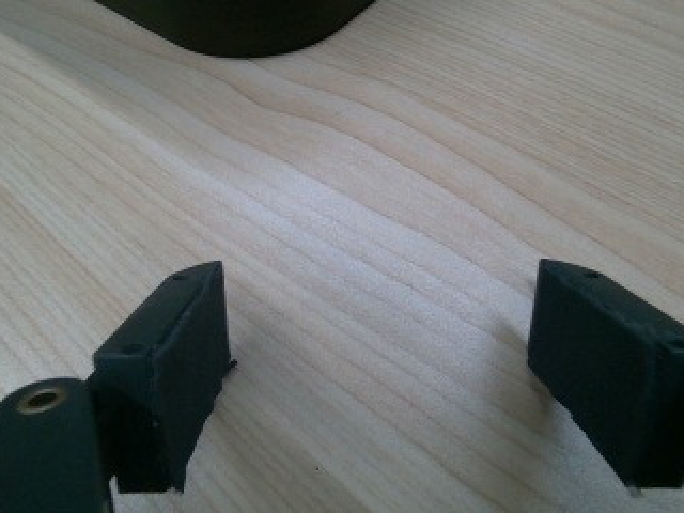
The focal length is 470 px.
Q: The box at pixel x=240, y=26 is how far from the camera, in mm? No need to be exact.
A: Approximately 147mm
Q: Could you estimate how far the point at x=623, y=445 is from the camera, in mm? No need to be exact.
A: Approximately 67mm
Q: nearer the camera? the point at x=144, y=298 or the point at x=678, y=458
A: The point at x=678, y=458
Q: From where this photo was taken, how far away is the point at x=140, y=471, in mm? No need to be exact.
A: Approximately 63mm
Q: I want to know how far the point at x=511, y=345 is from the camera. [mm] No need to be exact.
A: Approximately 107mm
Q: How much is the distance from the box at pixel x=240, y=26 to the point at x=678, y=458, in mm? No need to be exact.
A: Approximately 152mm
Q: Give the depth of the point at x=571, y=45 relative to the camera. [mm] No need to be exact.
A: Approximately 162mm
